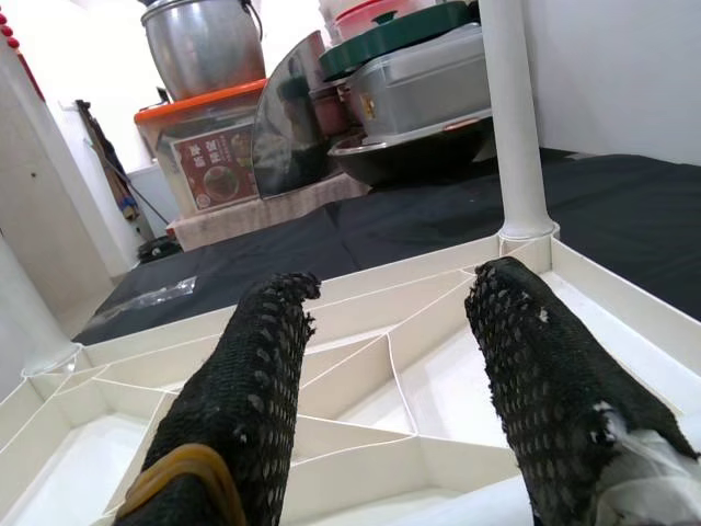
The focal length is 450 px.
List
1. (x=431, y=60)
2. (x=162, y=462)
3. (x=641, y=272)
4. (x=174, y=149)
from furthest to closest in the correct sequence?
(x=174, y=149), (x=431, y=60), (x=641, y=272), (x=162, y=462)

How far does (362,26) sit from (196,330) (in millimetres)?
893

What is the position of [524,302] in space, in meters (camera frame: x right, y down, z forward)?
(0.030, 0.007, 0.077)

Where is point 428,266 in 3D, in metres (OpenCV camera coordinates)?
(0.073, 0.006, 0.412)

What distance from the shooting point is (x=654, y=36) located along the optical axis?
1.704 ft

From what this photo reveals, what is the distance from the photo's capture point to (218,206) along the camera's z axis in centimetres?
105.4

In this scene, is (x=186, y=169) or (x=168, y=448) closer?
(x=168, y=448)

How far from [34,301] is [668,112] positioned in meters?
0.722

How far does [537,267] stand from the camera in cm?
38.1

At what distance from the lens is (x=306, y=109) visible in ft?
3.455

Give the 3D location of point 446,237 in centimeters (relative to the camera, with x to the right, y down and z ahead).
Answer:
(11.3, -2.7, 51.9)

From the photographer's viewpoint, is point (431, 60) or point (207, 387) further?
point (431, 60)

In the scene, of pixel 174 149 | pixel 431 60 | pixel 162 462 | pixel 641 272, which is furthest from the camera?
pixel 174 149

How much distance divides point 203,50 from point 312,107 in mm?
274

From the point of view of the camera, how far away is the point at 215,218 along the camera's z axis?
3.379ft

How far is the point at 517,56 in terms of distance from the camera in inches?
13.76

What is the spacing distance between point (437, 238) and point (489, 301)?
1.445ft

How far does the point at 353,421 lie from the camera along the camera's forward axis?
0.930 ft

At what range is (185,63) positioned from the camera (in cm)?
100.9

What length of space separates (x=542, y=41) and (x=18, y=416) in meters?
0.821

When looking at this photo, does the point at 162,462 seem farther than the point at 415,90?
No

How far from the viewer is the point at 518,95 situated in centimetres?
35.9

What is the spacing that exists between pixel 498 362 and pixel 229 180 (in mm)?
1024
